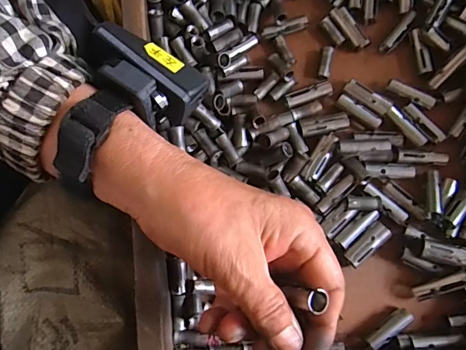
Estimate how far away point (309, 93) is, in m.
0.331
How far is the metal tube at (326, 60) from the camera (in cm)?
33.9
